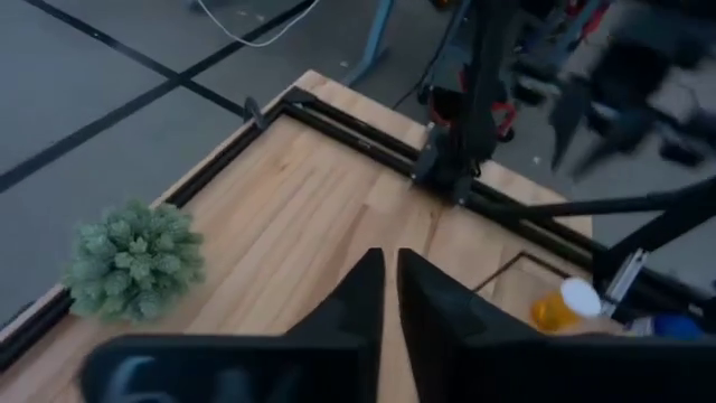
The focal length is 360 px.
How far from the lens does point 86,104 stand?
175.4 centimetres

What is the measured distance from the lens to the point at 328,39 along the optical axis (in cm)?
267.3

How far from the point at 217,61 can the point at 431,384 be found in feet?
8.110

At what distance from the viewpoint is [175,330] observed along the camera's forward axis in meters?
0.473

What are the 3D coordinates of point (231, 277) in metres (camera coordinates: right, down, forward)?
(-0.192, 0.107, 0.537)

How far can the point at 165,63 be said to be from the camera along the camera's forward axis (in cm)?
207.4

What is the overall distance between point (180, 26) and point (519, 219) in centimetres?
248.0

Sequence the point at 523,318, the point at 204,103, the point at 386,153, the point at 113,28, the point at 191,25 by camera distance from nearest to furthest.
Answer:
the point at 523,318 → the point at 386,153 → the point at 204,103 → the point at 113,28 → the point at 191,25

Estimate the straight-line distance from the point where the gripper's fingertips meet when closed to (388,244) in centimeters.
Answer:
54.1

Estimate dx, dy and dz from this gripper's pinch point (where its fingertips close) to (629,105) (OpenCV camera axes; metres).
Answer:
(0.239, -0.111, 0.222)

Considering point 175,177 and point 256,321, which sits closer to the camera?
point 256,321

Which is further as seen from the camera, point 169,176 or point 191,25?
point 191,25

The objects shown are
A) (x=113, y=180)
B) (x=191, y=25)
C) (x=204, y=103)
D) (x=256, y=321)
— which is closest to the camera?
(x=256, y=321)

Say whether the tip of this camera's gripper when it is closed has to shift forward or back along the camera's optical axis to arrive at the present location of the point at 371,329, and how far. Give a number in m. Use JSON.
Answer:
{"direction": "back", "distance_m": 0.047}

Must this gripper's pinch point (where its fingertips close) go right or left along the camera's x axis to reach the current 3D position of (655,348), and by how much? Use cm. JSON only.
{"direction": "right", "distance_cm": 1.9}

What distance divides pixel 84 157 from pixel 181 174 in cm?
40.7

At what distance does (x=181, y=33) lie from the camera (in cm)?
228.8

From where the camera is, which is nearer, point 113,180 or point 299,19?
point 113,180

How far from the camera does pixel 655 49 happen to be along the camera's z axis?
315 mm

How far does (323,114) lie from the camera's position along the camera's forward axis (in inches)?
31.94

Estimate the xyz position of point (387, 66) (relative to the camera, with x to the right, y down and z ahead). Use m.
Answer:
(0.198, -1.010, 2.641)

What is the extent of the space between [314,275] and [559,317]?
0.343 meters

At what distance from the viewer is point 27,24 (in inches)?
78.18

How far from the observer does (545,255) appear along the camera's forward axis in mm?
731

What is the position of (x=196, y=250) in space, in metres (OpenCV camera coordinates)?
(-0.204, 0.056, 0.448)

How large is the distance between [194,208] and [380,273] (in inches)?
22.46

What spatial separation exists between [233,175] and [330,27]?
99.11 inches
